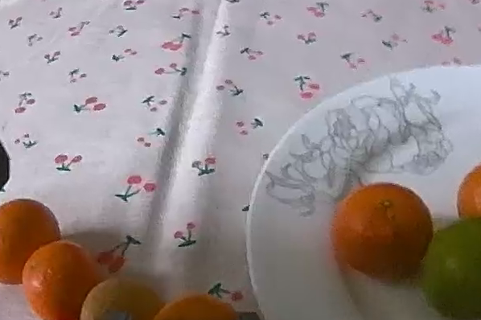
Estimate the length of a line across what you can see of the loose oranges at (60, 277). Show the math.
Physical size: about 2.8 cm
Endpoints: (35, 315), (81, 247)
Apparent size = sqrt((81 - 35)^2 + (315 - 247)^2) = 82 px
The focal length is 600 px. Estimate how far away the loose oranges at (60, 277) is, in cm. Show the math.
Distance from the camera = focal length * physical size / apparent size = 600 * 2.8 / 82 = 20.5 cm
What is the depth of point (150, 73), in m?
0.316
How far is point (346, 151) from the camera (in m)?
0.231
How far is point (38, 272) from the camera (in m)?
0.193
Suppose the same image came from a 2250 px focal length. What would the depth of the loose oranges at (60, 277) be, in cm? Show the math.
Distance from the camera = focal length * physical size / apparent size = 2250 * 2.8 / 82 = 76.8 cm
